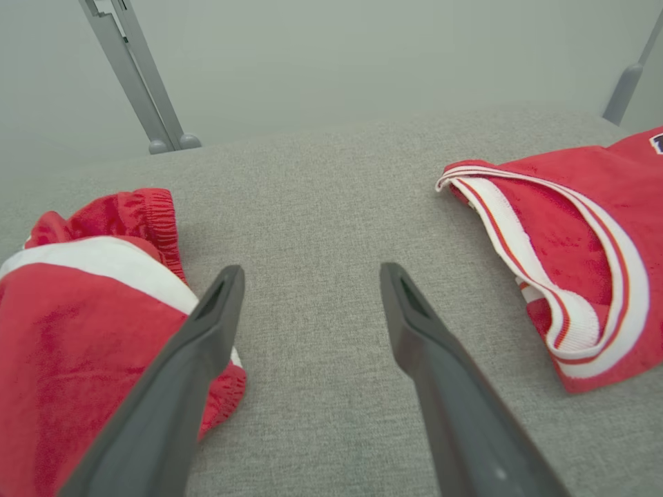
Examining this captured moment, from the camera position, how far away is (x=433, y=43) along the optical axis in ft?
2.070

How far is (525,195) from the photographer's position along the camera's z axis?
0.228 meters

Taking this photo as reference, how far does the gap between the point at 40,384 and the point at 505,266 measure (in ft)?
0.804

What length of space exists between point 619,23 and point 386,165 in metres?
0.699

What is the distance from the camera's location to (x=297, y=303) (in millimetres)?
209

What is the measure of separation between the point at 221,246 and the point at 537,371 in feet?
0.677

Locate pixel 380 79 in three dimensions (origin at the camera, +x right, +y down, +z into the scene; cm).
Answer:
(9.2, -32.6, 66.0)

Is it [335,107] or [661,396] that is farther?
[335,107]

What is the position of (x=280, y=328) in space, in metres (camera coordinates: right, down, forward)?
(-0.030, 0.047, 0.198)

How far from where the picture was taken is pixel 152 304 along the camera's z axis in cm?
14.4

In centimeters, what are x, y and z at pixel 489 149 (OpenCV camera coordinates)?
(14.1, -8.9, 31.8)

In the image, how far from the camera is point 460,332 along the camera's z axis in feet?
0.634

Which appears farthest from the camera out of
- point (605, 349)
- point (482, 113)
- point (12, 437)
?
point (482, 113)

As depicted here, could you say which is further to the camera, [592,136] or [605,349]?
[592,136]

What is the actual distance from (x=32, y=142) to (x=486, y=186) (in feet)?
2.720

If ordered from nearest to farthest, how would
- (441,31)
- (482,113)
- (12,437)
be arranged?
1. (12,437)
2. (482,113)
3. (441,31)

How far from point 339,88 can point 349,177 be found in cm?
43.9

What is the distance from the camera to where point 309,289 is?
216 millimetres

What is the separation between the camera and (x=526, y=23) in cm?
63.3

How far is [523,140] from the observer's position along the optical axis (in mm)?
330

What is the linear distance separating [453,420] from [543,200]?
204 mm

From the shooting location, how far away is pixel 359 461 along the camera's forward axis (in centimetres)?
15.5
